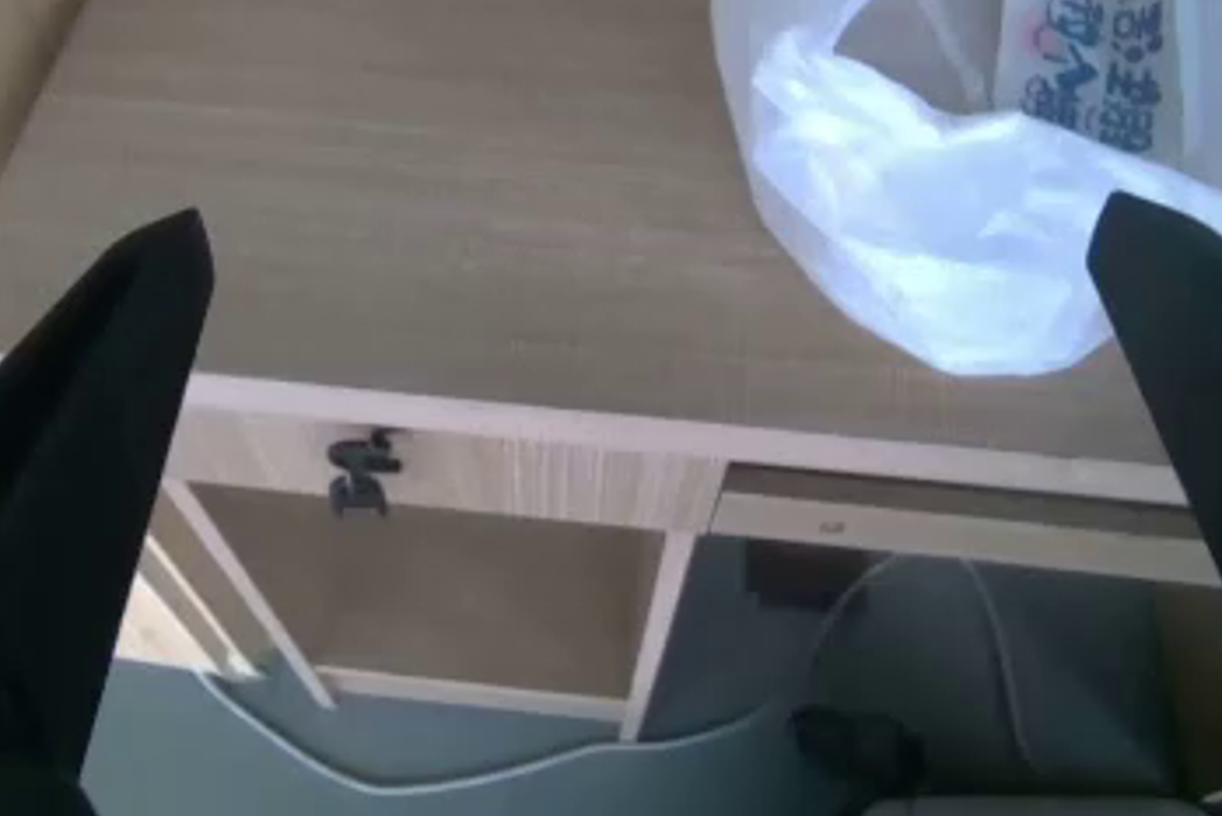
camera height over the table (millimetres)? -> About 385 millimeters
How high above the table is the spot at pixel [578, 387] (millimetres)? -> About 0 millimeters
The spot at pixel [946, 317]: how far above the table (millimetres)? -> About 61 millimeters
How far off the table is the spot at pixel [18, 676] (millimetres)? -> About 297 millimeters
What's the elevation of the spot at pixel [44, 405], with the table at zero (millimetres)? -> About 300 millimeters
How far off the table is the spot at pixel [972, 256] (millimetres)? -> About 81 millimeters
